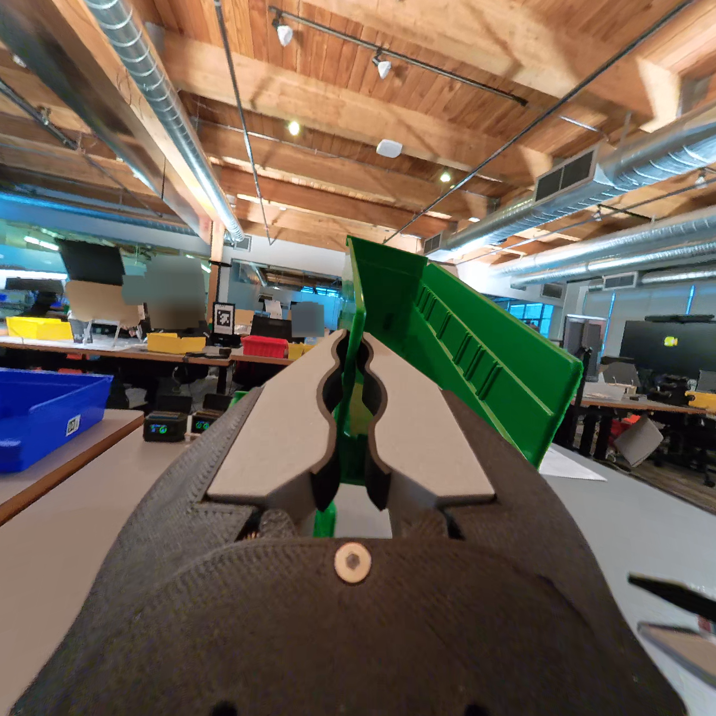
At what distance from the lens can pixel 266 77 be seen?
2.932 meters

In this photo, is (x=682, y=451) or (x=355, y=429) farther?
(x=682, y=451)

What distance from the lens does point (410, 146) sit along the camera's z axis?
10.961 feet

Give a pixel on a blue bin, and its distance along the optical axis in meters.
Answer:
(46, 414), 0.491 meters

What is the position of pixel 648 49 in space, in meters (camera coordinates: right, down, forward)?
(2.265, -2.408, 2.344)

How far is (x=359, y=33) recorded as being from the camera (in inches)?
99.28

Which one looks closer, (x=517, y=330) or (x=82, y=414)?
(x=517, y=330)

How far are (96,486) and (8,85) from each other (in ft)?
17.071

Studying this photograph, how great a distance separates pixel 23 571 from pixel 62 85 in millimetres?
3777

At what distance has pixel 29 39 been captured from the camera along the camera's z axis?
6.580 ft

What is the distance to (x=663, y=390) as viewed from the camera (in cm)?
308.7

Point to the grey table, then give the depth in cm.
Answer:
(77, 542), 35.4 cm

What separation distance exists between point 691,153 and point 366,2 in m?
2.542

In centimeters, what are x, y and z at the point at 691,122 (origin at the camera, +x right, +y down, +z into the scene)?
(233.0, -164.3, 209.6)

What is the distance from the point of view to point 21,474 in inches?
17.96

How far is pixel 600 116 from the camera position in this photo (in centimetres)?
303.7

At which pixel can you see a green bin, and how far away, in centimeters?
[457, 341], 23.4 centimeters

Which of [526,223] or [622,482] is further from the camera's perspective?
[526,223]

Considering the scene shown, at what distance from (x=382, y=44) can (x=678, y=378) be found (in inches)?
166.41

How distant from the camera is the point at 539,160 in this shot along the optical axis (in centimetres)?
370.5
